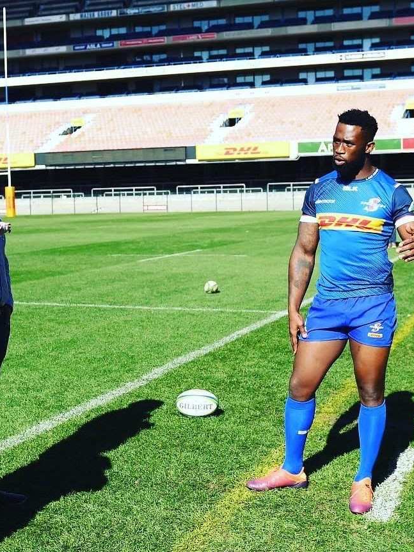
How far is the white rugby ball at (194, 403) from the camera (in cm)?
614.1
